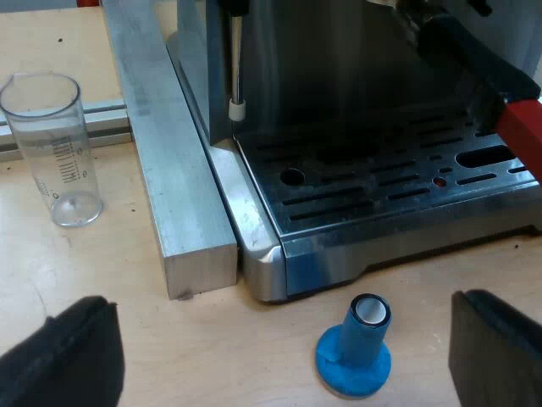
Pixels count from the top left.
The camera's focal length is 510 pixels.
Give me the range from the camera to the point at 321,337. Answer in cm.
35.7 cm
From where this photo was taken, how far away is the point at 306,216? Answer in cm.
36.6 cm
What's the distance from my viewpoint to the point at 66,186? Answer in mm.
378 mm
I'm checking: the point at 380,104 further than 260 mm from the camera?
yes
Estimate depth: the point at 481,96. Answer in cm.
24.4 cm
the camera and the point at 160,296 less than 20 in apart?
yes
